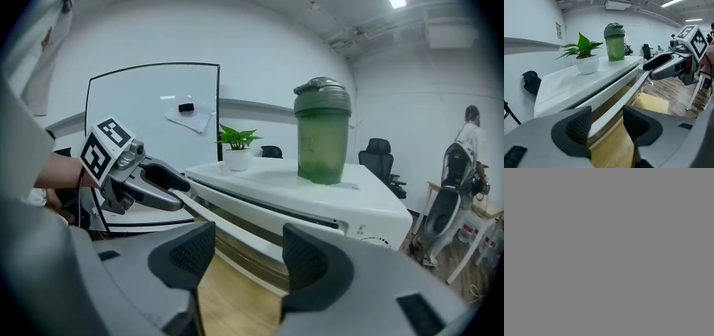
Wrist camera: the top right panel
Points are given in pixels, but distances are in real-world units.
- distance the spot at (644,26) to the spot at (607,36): 4.3 m
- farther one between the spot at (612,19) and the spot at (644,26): the spot at (644,26)
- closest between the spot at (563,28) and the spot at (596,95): the spot at (596,95)
